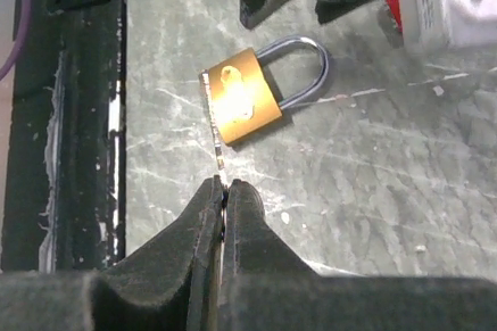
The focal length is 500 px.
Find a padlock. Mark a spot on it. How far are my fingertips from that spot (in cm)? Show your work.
Where the fingertips would meet: pixel (226, 191), depth ~ 14.9 cm
Padlock: pixel (245, 106), depth ~ 38.2 cm
Forward = object depth - fingertip depth = 38.2 - 14.9 = 23.3 cm
Right of the fingertips ~ 0.5 cm
Down from the fingertips ~ -3.7 cm
Straight-line distance = sqrt(forward**2 + right**2 + down**2) = sqrt(23.3**2 + 0.5**2 + (-3.7)**2) = 23.6 cm
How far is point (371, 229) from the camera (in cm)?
34.0
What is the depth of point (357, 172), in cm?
35.4
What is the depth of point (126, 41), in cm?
46.4
